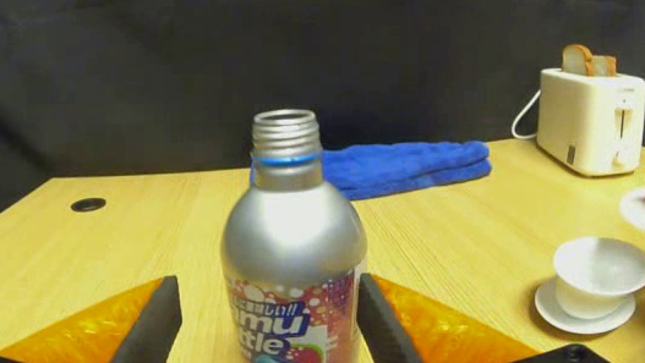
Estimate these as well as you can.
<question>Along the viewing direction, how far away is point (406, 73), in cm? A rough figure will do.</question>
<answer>~58 cm</answer>
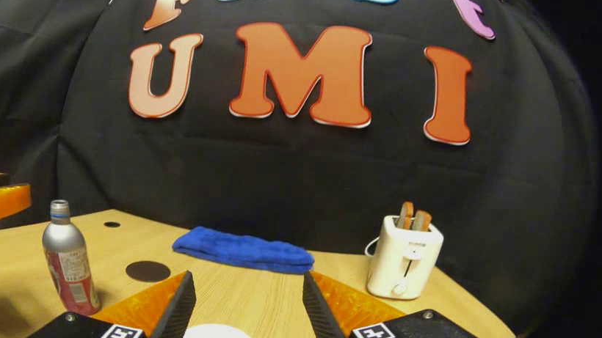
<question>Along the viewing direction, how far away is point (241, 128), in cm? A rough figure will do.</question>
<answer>~64 cm</answer>
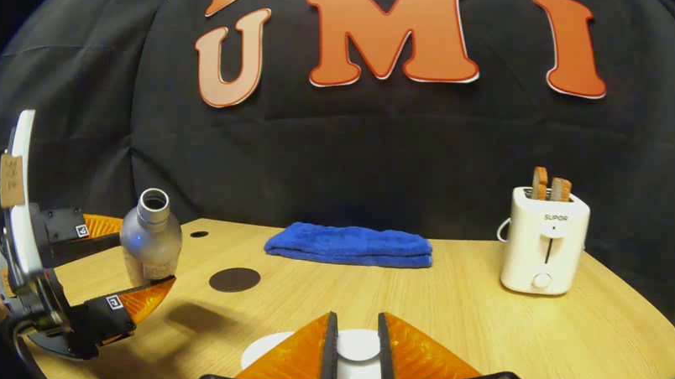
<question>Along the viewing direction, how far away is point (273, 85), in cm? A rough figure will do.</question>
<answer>~66 cm</answer>
